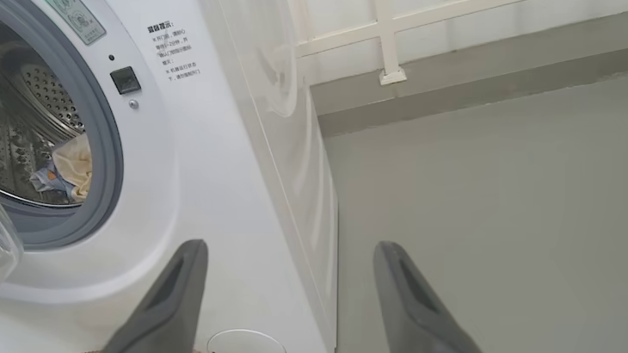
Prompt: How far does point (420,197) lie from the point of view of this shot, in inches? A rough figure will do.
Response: 32 inches.

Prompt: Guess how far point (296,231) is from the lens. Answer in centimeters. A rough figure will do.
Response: 45 centimeters.

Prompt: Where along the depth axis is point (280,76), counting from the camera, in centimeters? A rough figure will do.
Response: 51 centimeters.

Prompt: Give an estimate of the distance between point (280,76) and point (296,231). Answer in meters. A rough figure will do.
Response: 0.19 meters.

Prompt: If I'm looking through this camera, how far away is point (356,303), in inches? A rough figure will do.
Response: 25 inches.

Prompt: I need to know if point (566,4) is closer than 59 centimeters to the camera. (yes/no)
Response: No.

